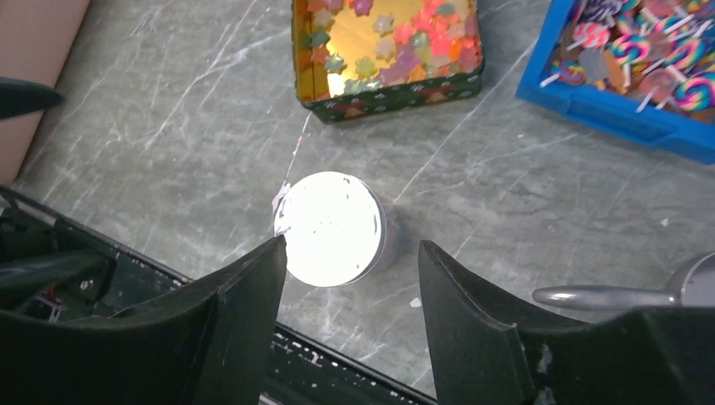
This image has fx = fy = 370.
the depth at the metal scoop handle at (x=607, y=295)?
265 mm
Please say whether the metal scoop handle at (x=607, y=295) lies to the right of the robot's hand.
yep
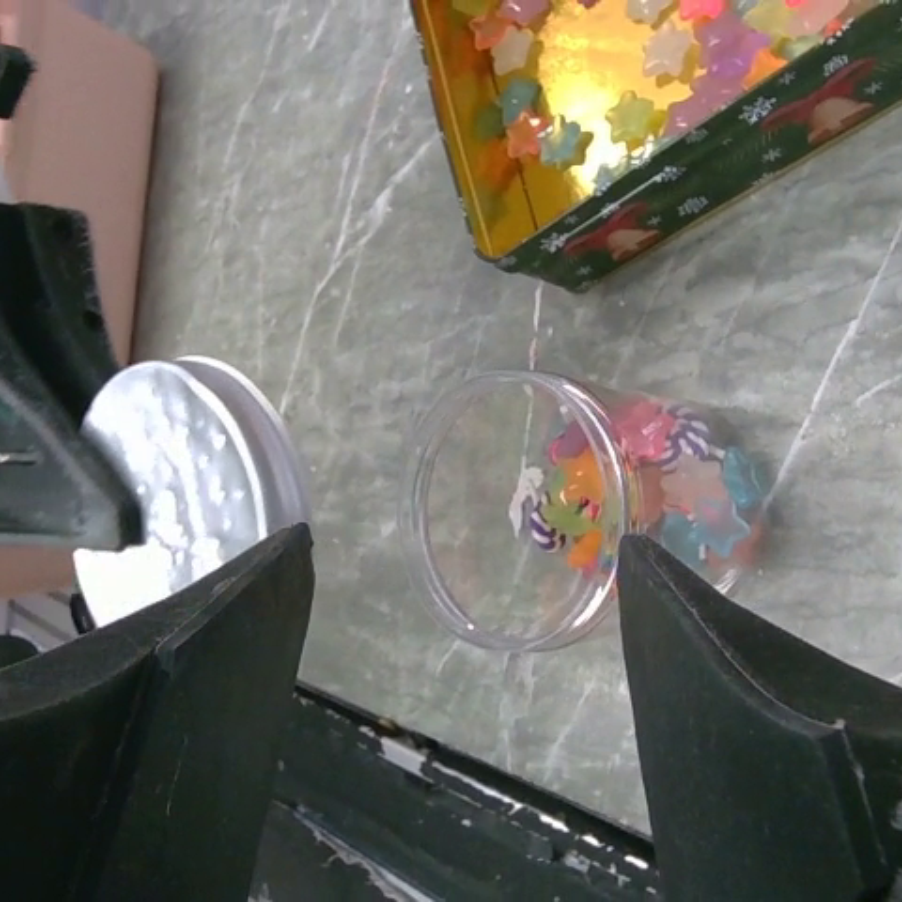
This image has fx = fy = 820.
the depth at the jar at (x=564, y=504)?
308 mm
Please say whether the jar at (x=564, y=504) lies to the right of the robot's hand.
yep
